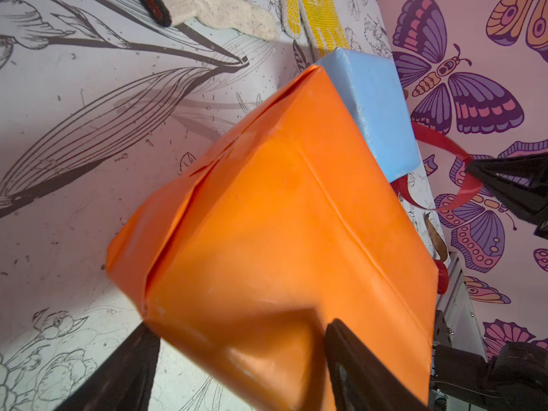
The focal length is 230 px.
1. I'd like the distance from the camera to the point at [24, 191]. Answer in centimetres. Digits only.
11
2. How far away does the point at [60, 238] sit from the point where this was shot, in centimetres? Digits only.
12
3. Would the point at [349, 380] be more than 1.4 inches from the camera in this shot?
Yes
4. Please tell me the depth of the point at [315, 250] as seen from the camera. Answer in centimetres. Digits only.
10
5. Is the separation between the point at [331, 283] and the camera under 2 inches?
No
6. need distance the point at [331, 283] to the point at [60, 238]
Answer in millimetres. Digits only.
153
